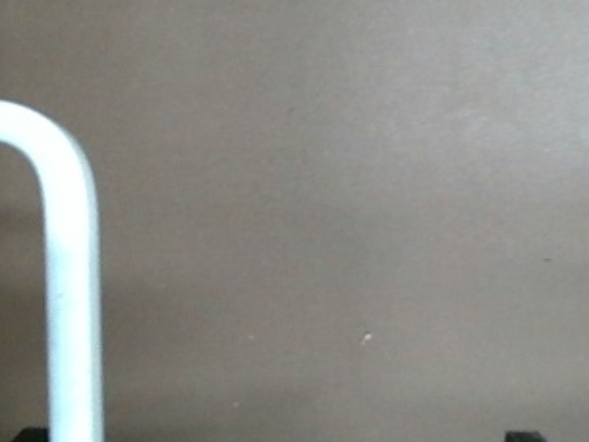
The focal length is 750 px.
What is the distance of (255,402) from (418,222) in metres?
0.092

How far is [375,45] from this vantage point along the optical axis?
0.928 feet

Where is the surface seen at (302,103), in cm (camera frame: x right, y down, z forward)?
(0.3, -4.5, 28.3)

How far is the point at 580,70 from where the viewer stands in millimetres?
285

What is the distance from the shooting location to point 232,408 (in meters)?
0.287

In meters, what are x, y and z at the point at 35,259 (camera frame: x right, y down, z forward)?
(-0.096, 0.014, 0.283)

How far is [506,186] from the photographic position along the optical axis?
286mm

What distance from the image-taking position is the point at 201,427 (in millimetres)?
287

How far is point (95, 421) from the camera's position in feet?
0.447

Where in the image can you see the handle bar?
[76, 338]

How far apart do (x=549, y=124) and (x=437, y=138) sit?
0.147 feet

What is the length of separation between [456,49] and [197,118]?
10.3 centimetres

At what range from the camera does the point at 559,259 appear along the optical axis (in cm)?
28.8

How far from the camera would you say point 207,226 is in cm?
28.4

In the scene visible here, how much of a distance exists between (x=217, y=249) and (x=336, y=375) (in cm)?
6.6
